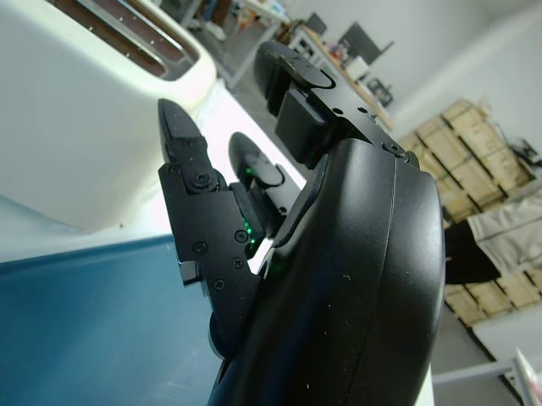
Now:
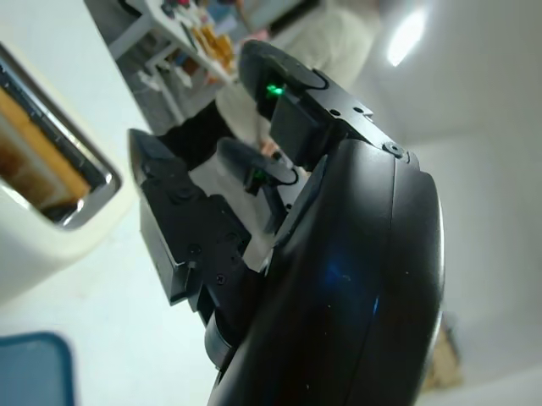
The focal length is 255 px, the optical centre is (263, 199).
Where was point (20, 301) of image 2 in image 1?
[144, 213]
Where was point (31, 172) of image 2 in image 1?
[112, 36]
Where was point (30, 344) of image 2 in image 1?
[163, 248]
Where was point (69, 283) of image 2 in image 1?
hidden
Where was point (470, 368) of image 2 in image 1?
out of view
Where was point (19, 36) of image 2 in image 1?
out of view
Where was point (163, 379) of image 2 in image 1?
hidden
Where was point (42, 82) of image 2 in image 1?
out of view
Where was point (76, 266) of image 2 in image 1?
hidden
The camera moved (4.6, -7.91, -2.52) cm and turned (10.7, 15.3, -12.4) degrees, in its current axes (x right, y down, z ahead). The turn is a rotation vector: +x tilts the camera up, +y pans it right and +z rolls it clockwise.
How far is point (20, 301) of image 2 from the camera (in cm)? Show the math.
In image 1: (144, 213)
Lens distortion: too large to triangulate
Estimated depth ≈ 26.0 cm
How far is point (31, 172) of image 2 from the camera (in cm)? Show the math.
In image 1: (112, 36)
Lens distortion: small
Corrected for the turn = (112, 36) rotated by (-10.7, -15.3, 12.4) degrees = (68, 36)
Shift in y = 36 - 172 = -136 px
Pixels from centre = 36 - 199 = -163 px
Depth = (focal length * move down - pixels from centre * move ahead) / shift = (255 * (-7.91) - (-163) * (-2.52)) / (-136) = (-2017.05 - 410.76) / (-136) = -2427.81 / (-136) = 17.9 cm
